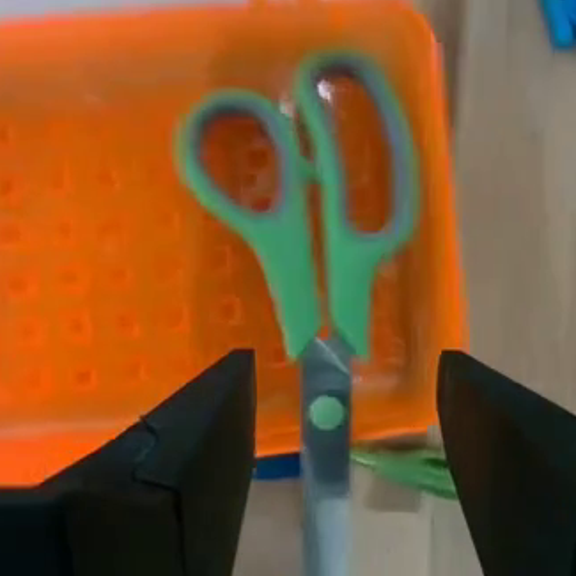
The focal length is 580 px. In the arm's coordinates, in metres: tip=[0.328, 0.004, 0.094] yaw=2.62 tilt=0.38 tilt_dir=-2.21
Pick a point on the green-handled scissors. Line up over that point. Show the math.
Green-handled scissors: at (273, 231)
Where the gripper would land: (326, 348)
Gap right in the image ~ -0.016 m
Gap up in the image ~ 0.037 m
Image right, in the arm's axes = (cos(yaw), sin(yaw)) = (cos(2.62), sin(2.62)) = (-0.867, 0.498)
Image up, in the arm's axes = (-sin(yaw), cos(yaw)) = (-0.498, -0.867)
Move = gap right * image right + gap up * image up = -0.016 * (-0.867, 0.498) + 0.037 * (-0.498, -0.867) = (-0.005, -0.040) m
Goal = tip + move = (0.328, 0.004) + (-0.005, -0.040) = (0.323, -0.036) m
Distance to move = sqrt((-0.005)**2 + (-0.040)**2) = 0.040 m
Lined up before moving (within 0.02 m)? 0.040 >= 0.02, so no
